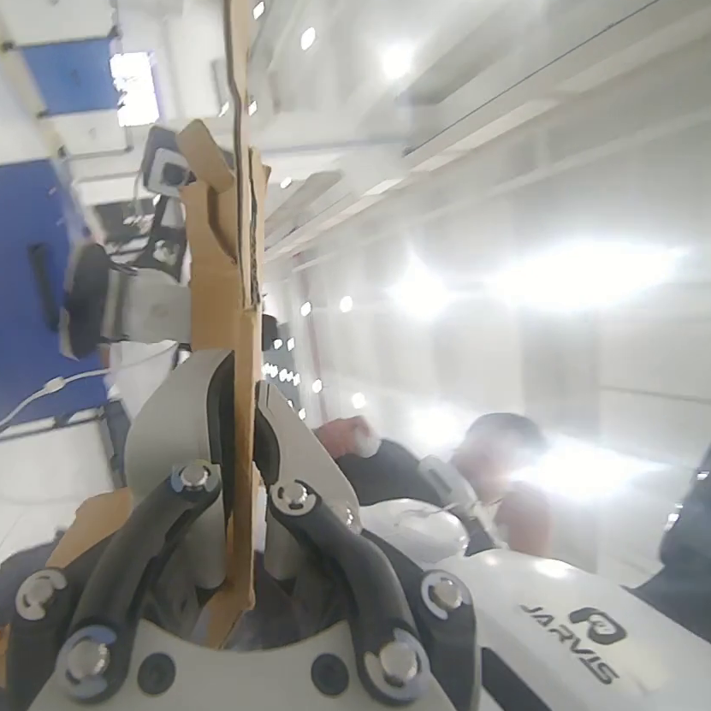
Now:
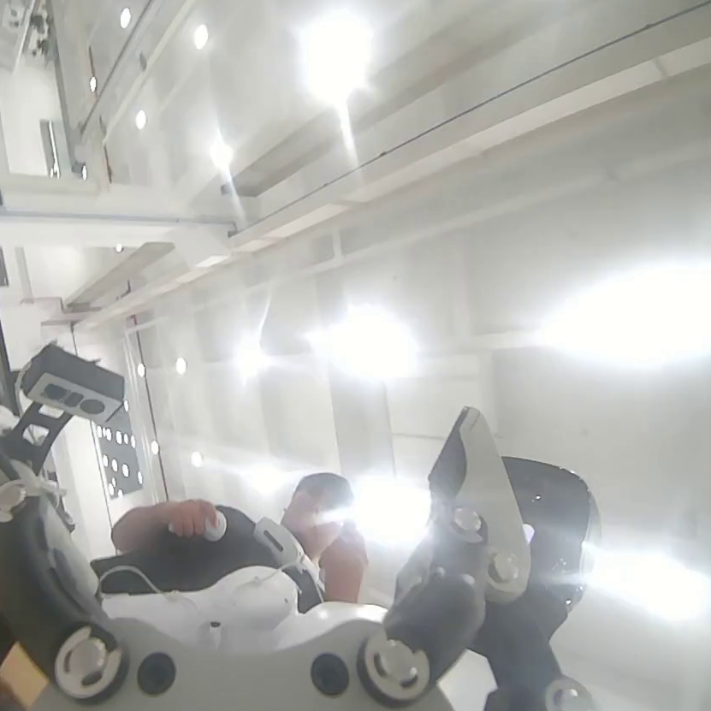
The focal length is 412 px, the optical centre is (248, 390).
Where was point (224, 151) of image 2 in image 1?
[400, 55]
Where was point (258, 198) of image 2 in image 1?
[441, 105]
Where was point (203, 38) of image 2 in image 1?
out of view
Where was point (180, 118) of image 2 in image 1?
[351, 26]
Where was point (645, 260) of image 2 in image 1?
out of view
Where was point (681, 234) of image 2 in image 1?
out of view
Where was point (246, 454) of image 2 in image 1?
[412, 399]
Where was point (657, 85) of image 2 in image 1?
out of view
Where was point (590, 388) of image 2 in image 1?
out of view
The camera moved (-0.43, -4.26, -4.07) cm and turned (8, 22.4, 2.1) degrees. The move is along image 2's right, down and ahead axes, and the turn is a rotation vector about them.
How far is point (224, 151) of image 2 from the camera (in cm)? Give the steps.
Same point in image 1: (400, 55)
Lens distortion: too large to triangulate
Depth ≈ 531.5 cm
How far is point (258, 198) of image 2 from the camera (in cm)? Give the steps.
Same point in image 1: (441, 105)
Lens distortion: too large to triangulate
Depth ≈ 581.0 cm
